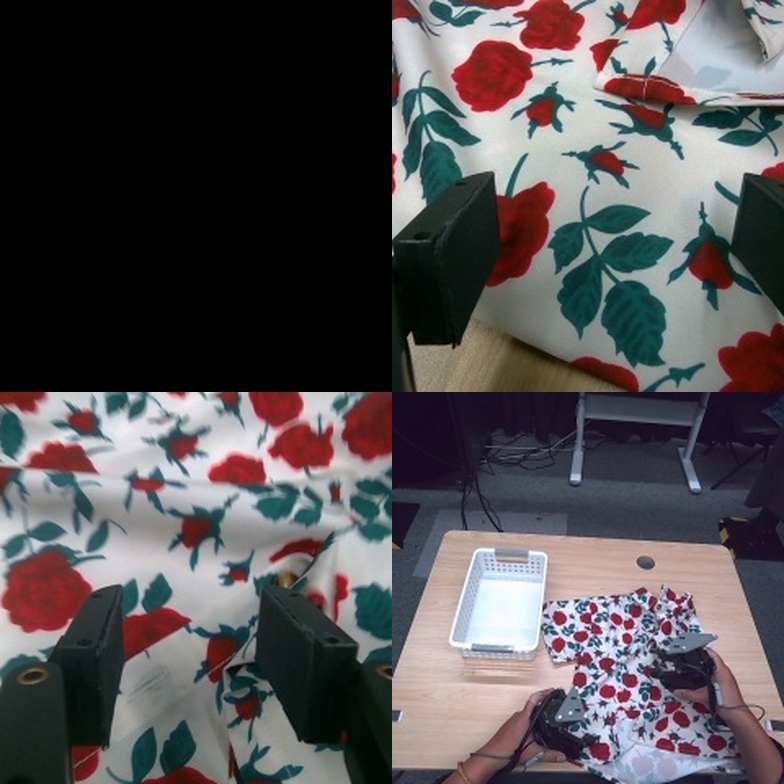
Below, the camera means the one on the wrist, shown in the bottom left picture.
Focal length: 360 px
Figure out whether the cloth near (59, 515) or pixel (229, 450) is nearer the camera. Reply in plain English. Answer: In this photo, of pixel (229, 450) and the cloth near (59, 515), the one closer to the camera is the cloth near (59, 515).
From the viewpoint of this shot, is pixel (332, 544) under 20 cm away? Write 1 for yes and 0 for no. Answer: 1
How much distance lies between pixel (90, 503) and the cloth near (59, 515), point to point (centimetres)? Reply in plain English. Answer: The direct distance between pixel (90, 503) and the cloth near (59, 515) works out to 1.4 cm.
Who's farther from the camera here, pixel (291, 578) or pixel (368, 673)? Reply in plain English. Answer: Comparing pixel (368, 673) and pixel (291, 578), the more distant object is pixel (291, 578).
